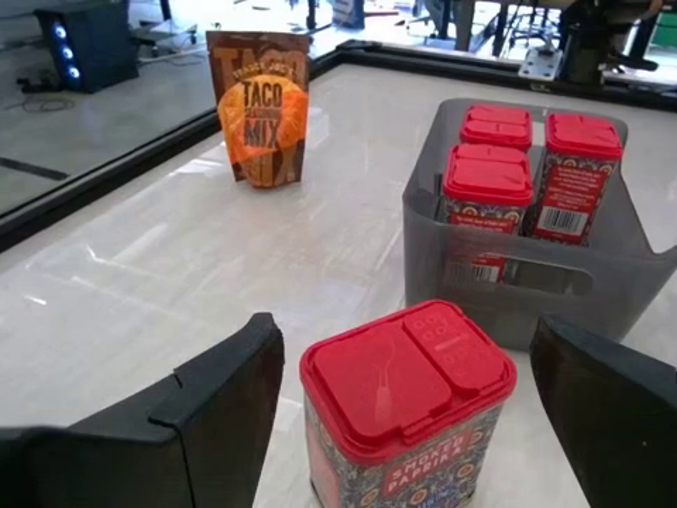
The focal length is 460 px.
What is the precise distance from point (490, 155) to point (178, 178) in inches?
11.12

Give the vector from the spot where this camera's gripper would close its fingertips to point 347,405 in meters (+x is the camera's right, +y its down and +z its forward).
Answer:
(-0.014, 0.024, 0.024)

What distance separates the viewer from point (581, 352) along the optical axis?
81mm

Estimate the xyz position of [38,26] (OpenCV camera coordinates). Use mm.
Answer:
(-2232, -1701, 3526)

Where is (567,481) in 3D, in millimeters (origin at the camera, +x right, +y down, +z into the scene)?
(105, 105, 201)

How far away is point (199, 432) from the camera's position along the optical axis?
6.5 centimetres

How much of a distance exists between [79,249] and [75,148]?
2776mm

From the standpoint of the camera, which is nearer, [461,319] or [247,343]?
[247,343]

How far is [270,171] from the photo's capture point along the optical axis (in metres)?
0.405

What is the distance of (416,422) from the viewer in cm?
13.0

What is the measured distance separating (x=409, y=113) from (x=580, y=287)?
1.406 ft

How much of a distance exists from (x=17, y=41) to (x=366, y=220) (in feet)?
13.514

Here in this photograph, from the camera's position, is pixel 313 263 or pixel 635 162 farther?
pixel 635 162

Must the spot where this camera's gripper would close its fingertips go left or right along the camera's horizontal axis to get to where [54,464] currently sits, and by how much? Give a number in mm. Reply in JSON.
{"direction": "left", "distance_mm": 40}

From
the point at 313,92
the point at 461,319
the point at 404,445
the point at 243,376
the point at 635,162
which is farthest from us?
the point at 313,92

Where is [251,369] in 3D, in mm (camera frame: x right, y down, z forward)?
(-16, 21, 83)

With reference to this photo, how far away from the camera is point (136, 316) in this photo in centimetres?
28.4

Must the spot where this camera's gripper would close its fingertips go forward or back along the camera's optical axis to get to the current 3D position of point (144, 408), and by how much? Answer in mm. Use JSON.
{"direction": "back", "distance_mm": 44}

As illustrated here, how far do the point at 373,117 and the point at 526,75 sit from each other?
1.209ft

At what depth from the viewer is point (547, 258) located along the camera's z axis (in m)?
0.214

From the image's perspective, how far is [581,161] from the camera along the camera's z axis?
0.306m

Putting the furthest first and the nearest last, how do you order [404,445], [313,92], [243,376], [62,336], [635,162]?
1. [313,92]
2. [635,162]
3. [62,336]
4. [404,445]
5. [243,376]

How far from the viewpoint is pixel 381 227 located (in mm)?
356

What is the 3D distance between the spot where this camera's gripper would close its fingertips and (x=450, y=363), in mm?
43

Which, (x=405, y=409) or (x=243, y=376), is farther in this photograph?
(x=405, y=409)

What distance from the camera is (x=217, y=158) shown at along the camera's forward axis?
464 millimetres

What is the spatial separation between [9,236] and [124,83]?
389.3cm
